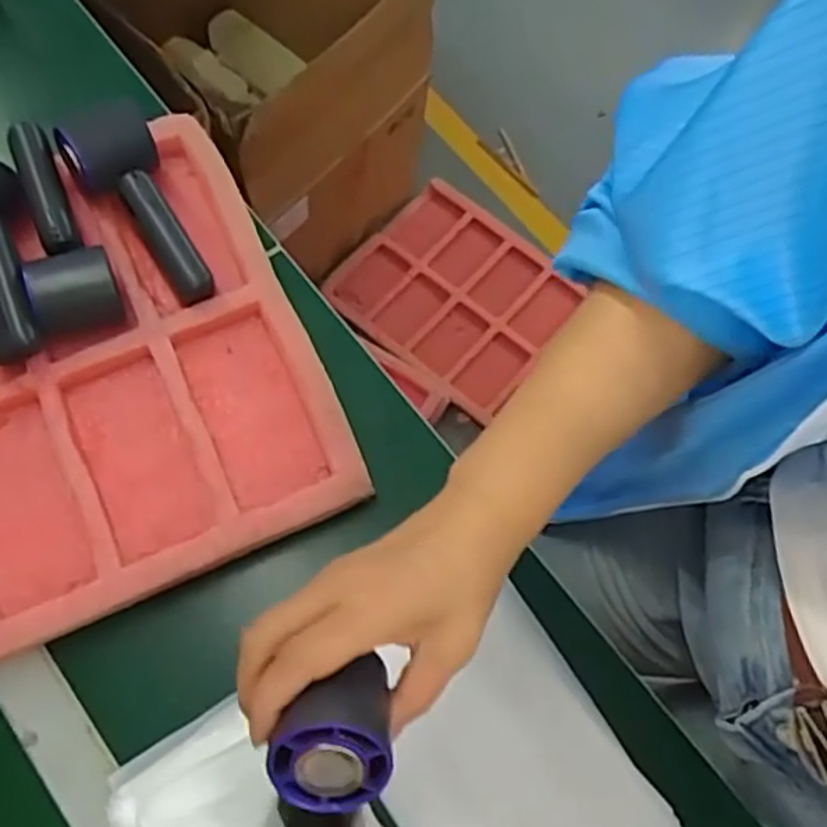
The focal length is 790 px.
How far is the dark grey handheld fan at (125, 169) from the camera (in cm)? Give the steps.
Opposite edges: (100, 104), (187, 306)
True size ~ 15.1 cm
Size in the image = sqrt((187 - 100)**2 + (306 - 104)**2) = 220 px
Distance = focal length * true size / size in the image = 790 * 15.1 / 220 = 54.2 cm
